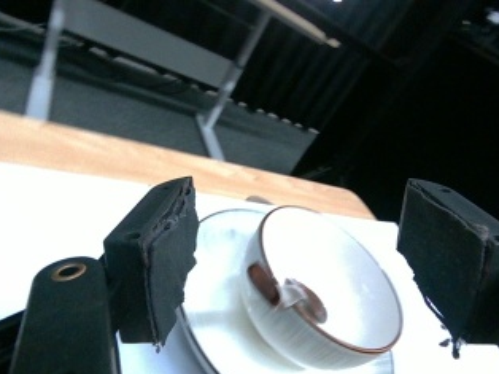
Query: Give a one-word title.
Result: Tableware
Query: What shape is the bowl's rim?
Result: The bowl's rim is round.
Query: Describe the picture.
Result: A white bowl with a brown rim sits tilted on a pale plate on a white surface, between two black gripper fingers.
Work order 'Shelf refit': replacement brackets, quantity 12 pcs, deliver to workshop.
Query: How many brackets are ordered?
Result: 12 pcs
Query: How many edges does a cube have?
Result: A cube has twelve edges.
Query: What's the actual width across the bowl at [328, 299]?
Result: 9.3 cm
